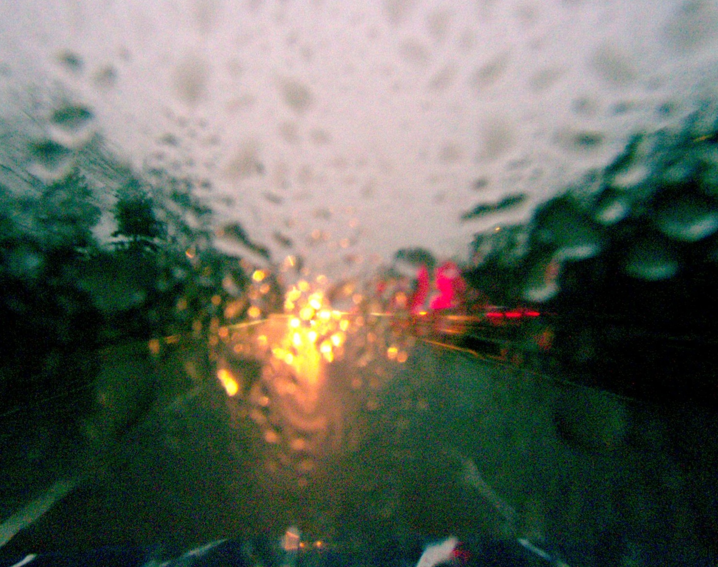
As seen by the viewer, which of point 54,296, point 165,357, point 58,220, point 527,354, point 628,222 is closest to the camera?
point 527,354

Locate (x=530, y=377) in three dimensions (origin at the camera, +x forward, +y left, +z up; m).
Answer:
(10.58, -3.79, -2.16)

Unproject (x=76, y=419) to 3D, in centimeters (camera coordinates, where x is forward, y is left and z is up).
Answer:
(691, 489, -234)

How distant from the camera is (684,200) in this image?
34.0 metres

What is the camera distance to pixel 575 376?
1011 centimetres

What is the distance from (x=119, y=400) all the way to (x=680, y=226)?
40.7m

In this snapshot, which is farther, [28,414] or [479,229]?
[479,229]

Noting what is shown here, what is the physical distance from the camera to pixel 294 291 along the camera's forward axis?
4078 millimetres

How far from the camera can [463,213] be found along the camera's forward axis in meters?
21.9

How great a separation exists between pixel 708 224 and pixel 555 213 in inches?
767

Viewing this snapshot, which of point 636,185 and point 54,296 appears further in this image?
point 636,185

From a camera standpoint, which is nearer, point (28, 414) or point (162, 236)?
point (28, 414)

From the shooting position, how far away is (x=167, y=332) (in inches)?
1489

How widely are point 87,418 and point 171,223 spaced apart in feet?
157

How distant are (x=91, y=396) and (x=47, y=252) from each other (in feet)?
65.3

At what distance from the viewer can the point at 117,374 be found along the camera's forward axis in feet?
42.3

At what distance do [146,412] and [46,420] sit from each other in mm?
1743

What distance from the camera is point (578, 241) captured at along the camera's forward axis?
4178 centimetres

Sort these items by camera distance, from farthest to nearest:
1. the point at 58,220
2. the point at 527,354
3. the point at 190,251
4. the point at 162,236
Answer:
1. the point at 190,251
2. the point at 162,236
3. the point at 58,220
4. the point at 527,354

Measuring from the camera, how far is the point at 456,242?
72.6 ft

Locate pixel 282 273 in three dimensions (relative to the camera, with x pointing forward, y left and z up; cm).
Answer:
(365, 66, 8)

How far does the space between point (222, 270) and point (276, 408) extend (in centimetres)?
4860

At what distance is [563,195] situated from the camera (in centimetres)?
5207
